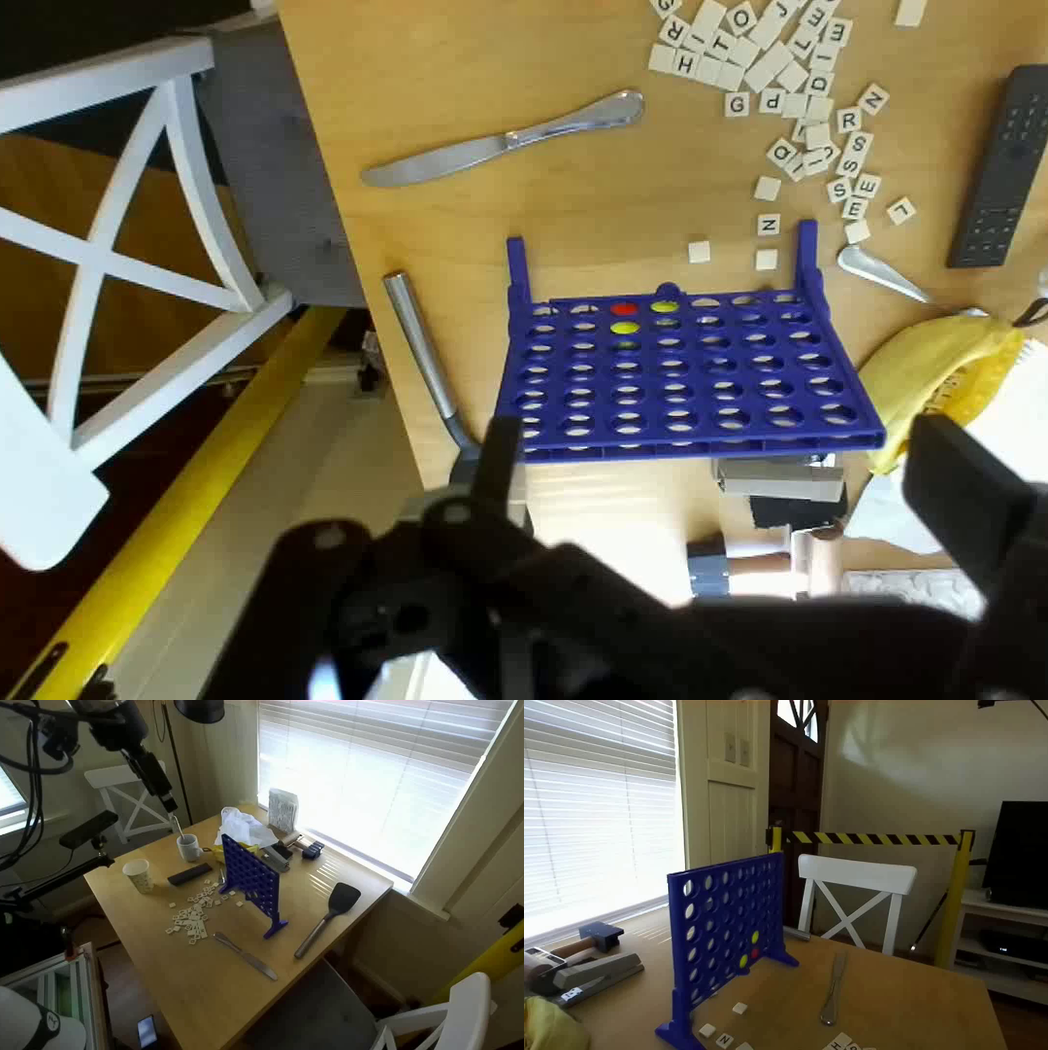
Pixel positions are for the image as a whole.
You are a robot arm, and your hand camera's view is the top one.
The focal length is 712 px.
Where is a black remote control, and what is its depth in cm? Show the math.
Position in the image: (1012, 166)
Endpoints: (968, 268), (1042, 64)
Apparent size = √((1042 − 968)² + (268 − 64)²) = 217 px
True size ≈ 17.6 cm
Depth = focal length × true size ÷ apparent size = 712 × 17.6 ÷ 217 = 57.7 cm
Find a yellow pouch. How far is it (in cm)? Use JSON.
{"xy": [915, 373], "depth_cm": 68.6}
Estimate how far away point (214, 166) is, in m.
0.925
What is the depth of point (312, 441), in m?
1.504
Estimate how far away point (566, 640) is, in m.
0.083
